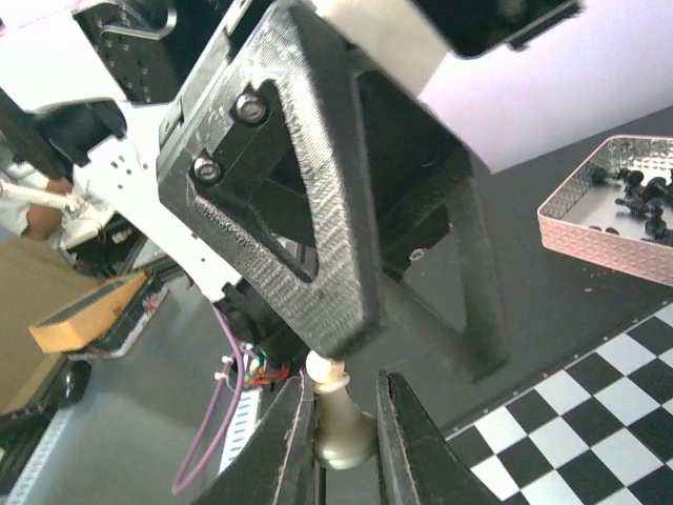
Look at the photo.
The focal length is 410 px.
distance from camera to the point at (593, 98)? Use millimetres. Approximately 648 mm.
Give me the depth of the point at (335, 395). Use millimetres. 90 mm from the camera.
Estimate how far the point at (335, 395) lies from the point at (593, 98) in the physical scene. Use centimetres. roughly 74.9 cm
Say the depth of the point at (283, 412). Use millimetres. Somewhere near 72 mm.
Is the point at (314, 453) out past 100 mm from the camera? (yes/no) No
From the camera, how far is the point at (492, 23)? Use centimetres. Looks like 12.1 cm.
